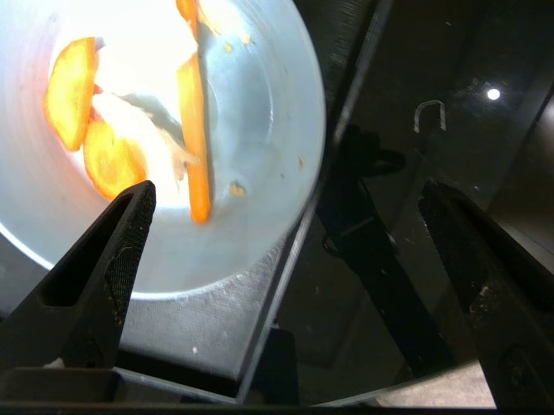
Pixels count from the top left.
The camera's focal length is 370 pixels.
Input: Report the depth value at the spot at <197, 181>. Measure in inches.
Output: About 6.3 inches.
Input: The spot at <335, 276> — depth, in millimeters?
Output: Around 189 millimeters.
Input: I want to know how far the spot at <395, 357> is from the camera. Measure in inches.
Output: Looks like 8.0 inches.
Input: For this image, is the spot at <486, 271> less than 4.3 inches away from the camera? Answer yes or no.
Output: yes
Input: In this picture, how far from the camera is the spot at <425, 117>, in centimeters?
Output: About 16.5 centimeters from the camera.
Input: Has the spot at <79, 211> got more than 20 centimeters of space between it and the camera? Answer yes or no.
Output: no
